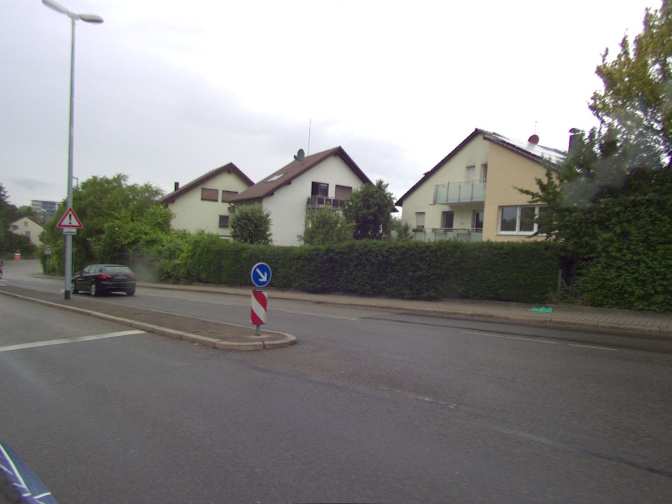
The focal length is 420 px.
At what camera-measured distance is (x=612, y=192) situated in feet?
39.0

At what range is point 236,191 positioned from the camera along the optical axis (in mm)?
50572

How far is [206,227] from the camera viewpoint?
161ft

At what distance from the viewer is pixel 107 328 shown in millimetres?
9735

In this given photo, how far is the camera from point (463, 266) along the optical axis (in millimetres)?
14645

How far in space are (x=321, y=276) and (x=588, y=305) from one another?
35.1 feet

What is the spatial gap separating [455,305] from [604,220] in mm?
5221

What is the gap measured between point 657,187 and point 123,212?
3653 cm

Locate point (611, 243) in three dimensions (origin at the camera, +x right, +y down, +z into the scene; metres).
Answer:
(7.71, -0.23, 11.63)

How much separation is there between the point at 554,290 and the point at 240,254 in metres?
16.5

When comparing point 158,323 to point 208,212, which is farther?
point 208,212

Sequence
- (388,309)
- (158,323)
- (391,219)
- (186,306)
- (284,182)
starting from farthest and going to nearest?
(284,182), (391,219), (186,306), (388,309), (158,323)

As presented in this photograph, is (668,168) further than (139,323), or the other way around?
(668,168)

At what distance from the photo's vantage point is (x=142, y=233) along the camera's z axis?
34091 millimetres

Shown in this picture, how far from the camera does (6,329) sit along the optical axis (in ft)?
32.2

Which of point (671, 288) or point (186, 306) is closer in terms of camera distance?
point (671, 288)

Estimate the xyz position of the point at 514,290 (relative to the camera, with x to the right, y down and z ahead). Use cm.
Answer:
(577, 119, 1348)

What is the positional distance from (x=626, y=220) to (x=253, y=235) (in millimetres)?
22885

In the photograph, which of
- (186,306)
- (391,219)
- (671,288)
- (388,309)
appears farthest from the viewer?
(391,219)

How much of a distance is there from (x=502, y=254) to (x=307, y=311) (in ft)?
22.1

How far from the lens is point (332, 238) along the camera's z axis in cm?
2222

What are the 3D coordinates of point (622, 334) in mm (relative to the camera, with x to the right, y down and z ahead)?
(6516, 1810, 9457)

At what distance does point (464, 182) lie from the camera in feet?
88.1
